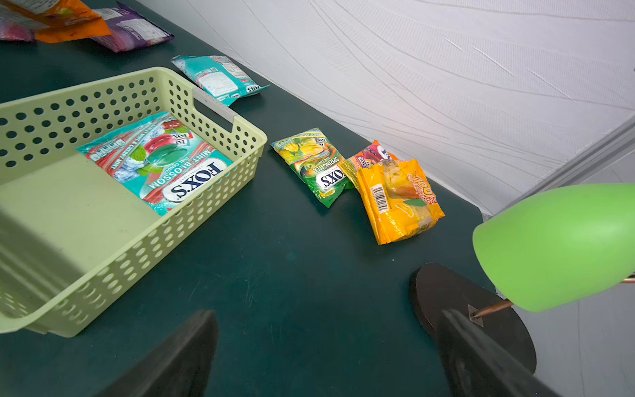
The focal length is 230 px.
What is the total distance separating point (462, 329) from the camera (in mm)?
77

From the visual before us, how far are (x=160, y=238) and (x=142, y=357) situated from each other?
107 millimetres

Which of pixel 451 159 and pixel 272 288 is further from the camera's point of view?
pixel 451 159

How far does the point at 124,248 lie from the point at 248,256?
147 mm

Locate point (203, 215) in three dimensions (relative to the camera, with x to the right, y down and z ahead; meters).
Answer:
(-0.153, 0.021, 0.314)

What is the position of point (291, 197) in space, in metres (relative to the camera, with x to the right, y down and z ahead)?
(-0.046, -0.003, 0.427)

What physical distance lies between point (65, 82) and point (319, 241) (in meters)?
0.491

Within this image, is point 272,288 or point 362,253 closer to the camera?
point 272,288

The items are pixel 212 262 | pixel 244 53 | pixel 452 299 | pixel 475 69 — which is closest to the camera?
pixel 212 262

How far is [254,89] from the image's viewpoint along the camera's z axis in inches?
21.22

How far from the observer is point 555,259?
183 mm

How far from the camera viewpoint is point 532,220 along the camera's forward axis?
0.201 m

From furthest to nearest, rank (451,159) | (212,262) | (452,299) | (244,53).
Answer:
(244,53), (451,159), (452,299), (212,262)

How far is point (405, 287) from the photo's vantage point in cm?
39.6

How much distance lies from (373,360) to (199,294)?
0.237 metres

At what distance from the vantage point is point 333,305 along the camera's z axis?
0.333 m

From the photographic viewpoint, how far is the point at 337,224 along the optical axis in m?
0.426

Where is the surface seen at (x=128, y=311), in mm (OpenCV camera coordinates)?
(-199, 111, 250)

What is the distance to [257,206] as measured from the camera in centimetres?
38.6

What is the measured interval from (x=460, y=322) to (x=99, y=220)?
0.374m

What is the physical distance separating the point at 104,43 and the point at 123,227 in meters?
0.412

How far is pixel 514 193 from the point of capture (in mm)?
543

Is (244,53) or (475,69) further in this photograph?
(244,53)
